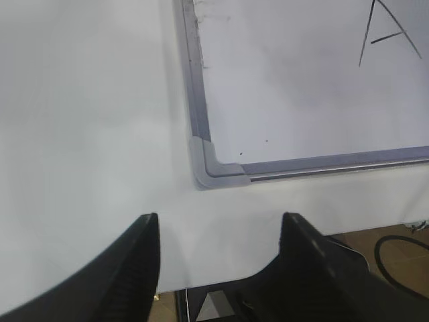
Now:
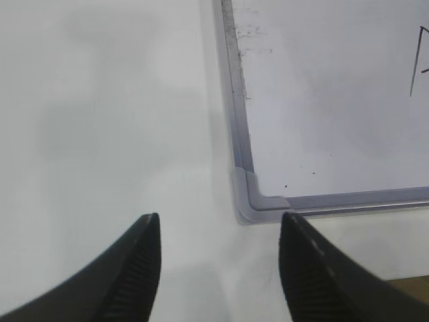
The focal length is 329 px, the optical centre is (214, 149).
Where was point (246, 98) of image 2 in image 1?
[203, 67]
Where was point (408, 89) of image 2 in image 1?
[357, 59]
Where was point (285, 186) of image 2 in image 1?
[240, 153]
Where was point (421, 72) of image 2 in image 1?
[371, 42]
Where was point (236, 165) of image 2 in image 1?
[194, 134]
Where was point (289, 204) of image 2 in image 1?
[243, 171]
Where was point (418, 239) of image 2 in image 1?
[359, 199]
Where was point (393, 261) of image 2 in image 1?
[336, 219]
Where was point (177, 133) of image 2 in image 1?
[134, 102]
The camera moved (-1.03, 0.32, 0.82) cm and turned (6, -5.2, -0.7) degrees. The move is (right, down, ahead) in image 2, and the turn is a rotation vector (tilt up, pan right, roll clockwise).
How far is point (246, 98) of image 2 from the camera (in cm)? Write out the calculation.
In image 1: (203, 67)
Lens distortion: small
With the camera's turn undone = (203, 67) rotated by (-6, 5.2, 0.7) degrees = (234, 103)
Parallax in x = 234 - 246 = -12 px
Pixels from centre = 234 - 214 = 20 px
Depth = (focal length · move right - pixels from centre · move ahead) / parallax = (329 · (-1.03) - 20 · 0.82) / (-12) = (-338.87 - 16.4) / (-12) = -355.27 / (-12) = 29.6 cm
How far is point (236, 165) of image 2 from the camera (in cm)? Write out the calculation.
In image 1: (194, 134)
Lens distortion: small
With the camera's turn undone = (194, 134) rotated by (-6, 5.2, 0.7) degrees = (224, 168)
Parallax in x = 224 - 236 = -12 px
Pixels from centre = 224 - 214 = 10 px
Depth = (focal length · move right - pixels from centre · move ahead) / parallax = (329 · (-1.03) - 10 · 0.82) / (-12) = (-338.87 - 8.2) / (-12) = -347.07 / (-12) = 28.9 cm
